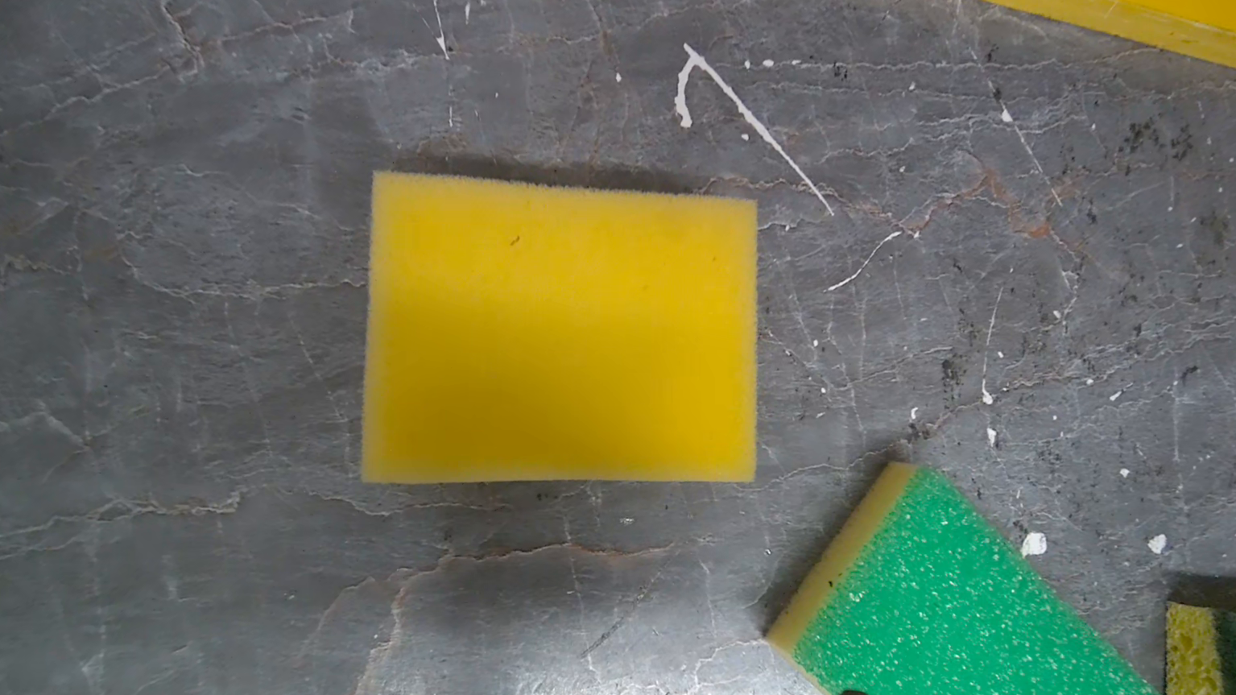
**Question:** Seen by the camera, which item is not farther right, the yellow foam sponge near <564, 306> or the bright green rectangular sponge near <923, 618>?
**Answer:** the yellow foam sponge

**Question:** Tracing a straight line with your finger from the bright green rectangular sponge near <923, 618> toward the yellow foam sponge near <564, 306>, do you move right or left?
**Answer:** left

